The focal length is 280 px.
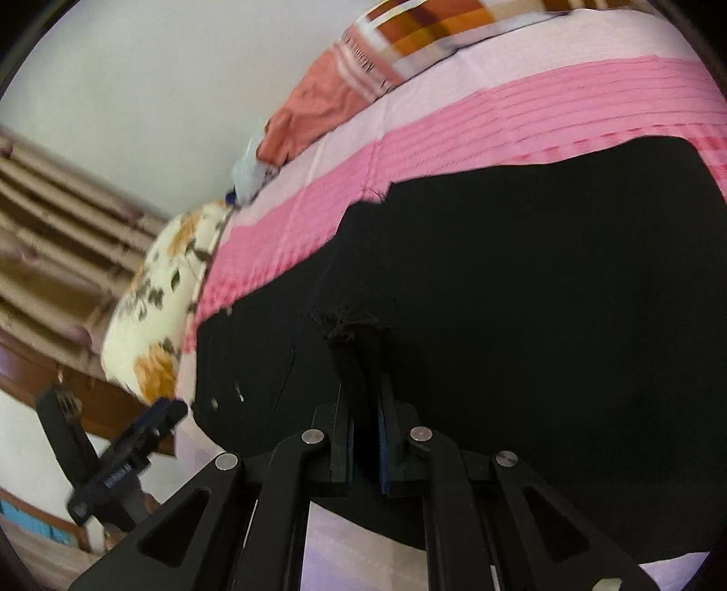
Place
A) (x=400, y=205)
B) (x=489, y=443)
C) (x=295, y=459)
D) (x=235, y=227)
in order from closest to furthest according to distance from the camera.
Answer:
1. (x=295, y=459)
2. (x=489, y=443)
3. (x=400, y=205)
4. (x=235, y=227)

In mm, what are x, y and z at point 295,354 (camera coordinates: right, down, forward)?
(-55, 37, 220)

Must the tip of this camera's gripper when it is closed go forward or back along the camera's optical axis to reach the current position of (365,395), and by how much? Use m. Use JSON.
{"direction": "back", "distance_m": 0.037}

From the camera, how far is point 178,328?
0.592 metres

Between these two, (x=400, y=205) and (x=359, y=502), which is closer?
(x=359, y=502)

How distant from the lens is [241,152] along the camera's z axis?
2.253 feet

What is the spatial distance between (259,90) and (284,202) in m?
0.378

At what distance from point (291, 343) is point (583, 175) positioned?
0.246m

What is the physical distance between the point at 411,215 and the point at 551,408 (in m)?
0.144

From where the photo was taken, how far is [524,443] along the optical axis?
0.096 m

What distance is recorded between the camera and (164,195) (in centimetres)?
83.3

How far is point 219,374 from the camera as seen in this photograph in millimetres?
289

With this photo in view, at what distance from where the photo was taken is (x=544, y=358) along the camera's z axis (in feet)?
0.344

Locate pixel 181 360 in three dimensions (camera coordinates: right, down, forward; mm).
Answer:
(-442, 125, 569)

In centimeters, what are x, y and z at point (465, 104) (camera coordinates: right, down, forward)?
(10.9, -21.7, 22.4)

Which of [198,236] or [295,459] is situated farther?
[198,236]

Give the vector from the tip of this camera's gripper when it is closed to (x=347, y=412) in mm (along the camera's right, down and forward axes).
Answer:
(-7, 0, -36)

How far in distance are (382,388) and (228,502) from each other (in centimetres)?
6.7

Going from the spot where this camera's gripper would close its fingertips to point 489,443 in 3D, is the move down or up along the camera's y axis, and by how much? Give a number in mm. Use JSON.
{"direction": "down", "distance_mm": 25}

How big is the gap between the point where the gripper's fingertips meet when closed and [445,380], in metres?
0.040

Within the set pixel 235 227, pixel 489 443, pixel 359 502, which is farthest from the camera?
pixel 235 227

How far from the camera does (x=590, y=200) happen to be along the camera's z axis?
0.105m

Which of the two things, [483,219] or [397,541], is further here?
[483,219]

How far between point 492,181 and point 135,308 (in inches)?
35.61

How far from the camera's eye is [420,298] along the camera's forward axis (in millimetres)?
159

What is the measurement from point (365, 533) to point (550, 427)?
122mm

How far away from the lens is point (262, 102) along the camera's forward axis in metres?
0.533
